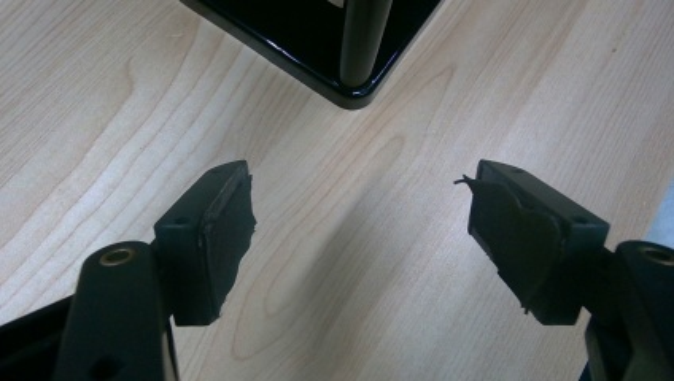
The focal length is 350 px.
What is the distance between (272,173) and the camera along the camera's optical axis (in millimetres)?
165

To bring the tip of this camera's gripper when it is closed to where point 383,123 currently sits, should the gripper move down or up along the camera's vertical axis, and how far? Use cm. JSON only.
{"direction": "up", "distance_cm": 3.6}

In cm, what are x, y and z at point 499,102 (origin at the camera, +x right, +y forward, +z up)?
(8.5, 18.0, 4.7)

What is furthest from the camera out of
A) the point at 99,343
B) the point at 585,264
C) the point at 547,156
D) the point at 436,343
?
the point at 547,156

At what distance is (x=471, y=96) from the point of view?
0.180 meters

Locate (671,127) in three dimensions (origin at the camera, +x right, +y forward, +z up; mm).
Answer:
(179, 183, 34)

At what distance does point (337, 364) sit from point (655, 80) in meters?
0.226

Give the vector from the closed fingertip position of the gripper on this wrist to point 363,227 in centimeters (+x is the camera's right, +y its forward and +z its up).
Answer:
(0.2, 5.1, -1.5)

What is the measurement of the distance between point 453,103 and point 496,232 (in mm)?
104

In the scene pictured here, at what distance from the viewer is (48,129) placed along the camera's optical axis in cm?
16.2

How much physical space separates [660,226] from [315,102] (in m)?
0.184

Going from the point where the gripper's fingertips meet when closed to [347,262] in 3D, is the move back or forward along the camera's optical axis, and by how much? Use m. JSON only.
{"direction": "forward", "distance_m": 0.047}

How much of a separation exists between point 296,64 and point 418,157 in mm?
75

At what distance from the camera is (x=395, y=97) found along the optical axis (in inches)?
6.96

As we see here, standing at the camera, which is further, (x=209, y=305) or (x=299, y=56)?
(x=299, y=56)

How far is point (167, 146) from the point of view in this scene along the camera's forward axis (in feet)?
0.538

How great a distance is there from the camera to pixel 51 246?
0.152 meters

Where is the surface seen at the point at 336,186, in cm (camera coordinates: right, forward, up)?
(0.0, 16.5, 0.2)

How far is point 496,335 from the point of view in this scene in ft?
0.510

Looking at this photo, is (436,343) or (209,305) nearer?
(209,305)

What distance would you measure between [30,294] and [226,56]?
0.456 feet

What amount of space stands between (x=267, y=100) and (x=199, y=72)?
38 millimetres

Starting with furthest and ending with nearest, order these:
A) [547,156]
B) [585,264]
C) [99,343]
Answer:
[547,156] → [585,264] → [99,343]

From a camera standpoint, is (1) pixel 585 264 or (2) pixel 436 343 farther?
(2) pixel 436 343

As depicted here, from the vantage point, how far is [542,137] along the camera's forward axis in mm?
178

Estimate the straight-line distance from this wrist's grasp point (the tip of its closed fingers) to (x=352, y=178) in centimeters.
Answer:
5.6

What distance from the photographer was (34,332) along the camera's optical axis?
6.1cm
